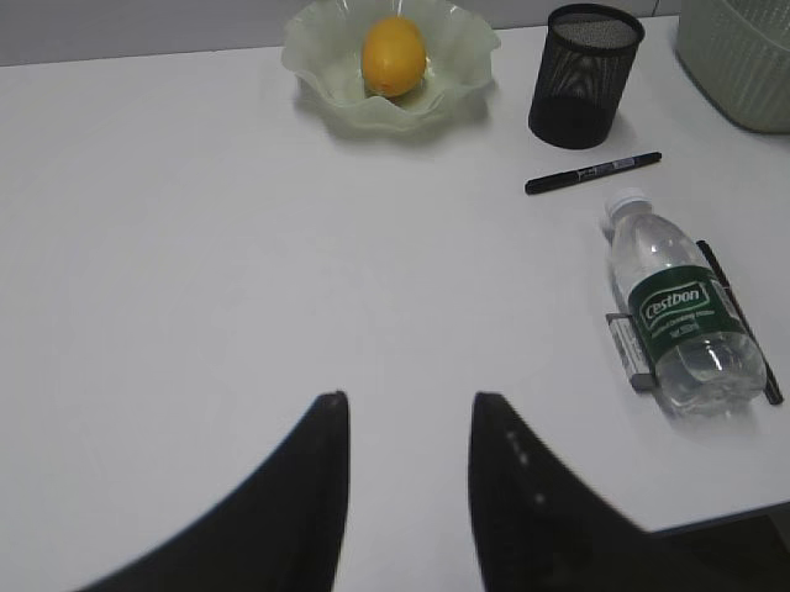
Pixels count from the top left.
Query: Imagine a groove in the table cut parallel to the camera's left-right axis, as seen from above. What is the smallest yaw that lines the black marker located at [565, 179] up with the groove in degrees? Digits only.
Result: 20
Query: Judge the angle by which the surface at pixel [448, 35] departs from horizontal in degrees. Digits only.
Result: 60
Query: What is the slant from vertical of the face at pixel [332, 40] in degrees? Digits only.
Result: 31
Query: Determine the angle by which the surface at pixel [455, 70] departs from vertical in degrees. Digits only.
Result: 34
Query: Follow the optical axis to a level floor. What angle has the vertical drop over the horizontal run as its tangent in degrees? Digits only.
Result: 51
